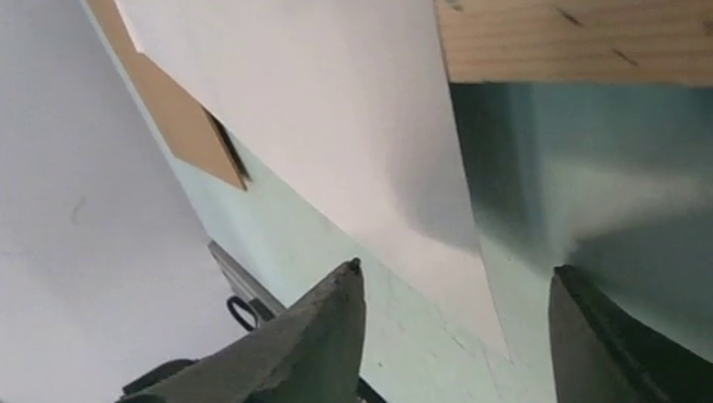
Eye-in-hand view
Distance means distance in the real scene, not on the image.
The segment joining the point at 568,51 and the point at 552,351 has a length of 3.0 inches.
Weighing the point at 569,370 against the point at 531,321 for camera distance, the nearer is the point at 569,370.
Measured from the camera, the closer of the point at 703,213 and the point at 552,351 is the point at 703,213.
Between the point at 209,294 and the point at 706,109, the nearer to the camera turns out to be the point at 706,109.
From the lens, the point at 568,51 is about 3.1 inches away.
